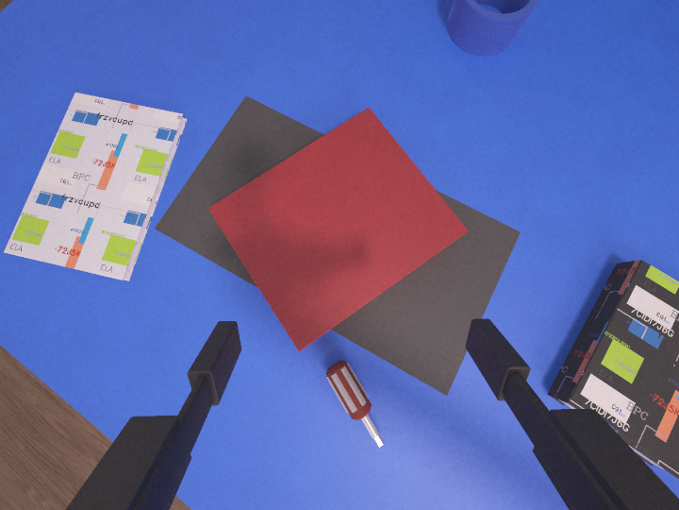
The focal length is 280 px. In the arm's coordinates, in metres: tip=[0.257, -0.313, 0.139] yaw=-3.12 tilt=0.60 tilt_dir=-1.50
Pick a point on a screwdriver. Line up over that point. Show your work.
Screwdriver: pixel (353, 397)
Spot straight below the gripper: (347, 318)
Error right in the picture ≈ 0.004 m
Error up in the picture ≈ -0.074 m
Picture right, in the arm's axes = (cos(yaw), sin(yaw)) = (cos(-3.12), sin(-3.12)) = (-1.000, -0.022)
Picture up, in the arm's axes = (-sin(yaw), cos(yaw)) = (0.022, -1.000)
Move = error right × picture right + error up × picture up = 0.004 × (-1.000, -0.022) + (-0.074) × (0.022, -1.000) = (-0.006, 0.074) m
Goal = tip + move = (0.257, -0.313) + (-0.006, 0.074) = (0.251, -0.239) m
Length of the move = √((-0.006)² + 0.074²) = 0.074 m
Lined up to begin with (within 0.02 m)? 0.074 ≥ 0.02, so no
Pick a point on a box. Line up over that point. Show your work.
Box: pixel (336, 226)
Spot straight below the gripper: (347, 318)
Error right in the picture ≈ -0.012 m
Error up in the picture ≈ 0.096 m
Picture right, in the arm's axes = (cos(yaw), sin(yaw)) = (cos(-3.12), sin(-3.12)) = (-1.000, -0.022)
Picture up, in the arm's axes = (-sin(yaw), cos(yaw)) = (0.022, -1.000)
Move = error right × picture right + error up × picture up = -0.012 × (-1.000, -0.022) + 0.096 × (0.022, -1.000) = (0.014, -0.096) m
Goal = tip + move = (0.257, -0.313) + (0.014, -0.096) = (0.271, -0.409) m
Length of the move = √(0.014² + (-0.096)²) = 0.097 m
Lined up to begin with (within 0.02 m)? 0.097 ≥ 0.02, so no
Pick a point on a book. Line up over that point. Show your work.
Book: pixel (630, 363)
Spot straight below the gripper: (347, 318)
Error right in the picture ≈ 0.277 m
Error up in the picture ≈ -0.043 m
Picture right, in the arm's axes = (cos(yaw), sin(yaw)) = (cos(-3.12), sin(-3.12)) = (-1.000, -0.022)
Picture up, in the arm's axes = (-sin(yaw), cos(yaw)) = (0.022, -1.000)
Move = error right × picture right + error up × picture up = 0.277 × (-1.000, -0.022) + (-0.043) × (0.022, -1.000) = (-0.278, 0.037) m
Goal = tip + move = (0.257, -0.313) + (-0.278, 0.037) = (-0.021, -0.276) m
Length of the move = √((-0.278)² + 0.037²) = 0.280 m
Lined up to begin with (within 0.02 m)? 0.280 ≥ 0.02, so no
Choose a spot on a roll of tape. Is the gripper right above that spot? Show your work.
Roll of tape: pixel (487, 25)
Spot straight below the gripper: (347, 318)
Error right in the picture ≈ 0.170 m
Error up in the picture ≈ 0.341 m
Picture right, in the arm's axes = (cos(yaw), sin(yaw)) = (cos(-3.12), sin(-3.12)) = (-1.000, -0.022)
Picture up, in the arm's axes = (-sin(yaw), cos(yaw)) = (0.022, -1.000)
Move = error right × picture right + error up × picture up = 0.170 × (-1.000, -0.022) + 0.341 × (0.022, -1.000) = (-0.162, -0.345) m
Goal = tip + move = (0.257, -0.313) + (-0.162, -0.345) = (0.095, -0.658) m
Length of the move = √((-0.162)² + (-0.345)²) = 0.381 m
Lined up (within 0.02 m)? 0.381 ≥ 0.02, so no
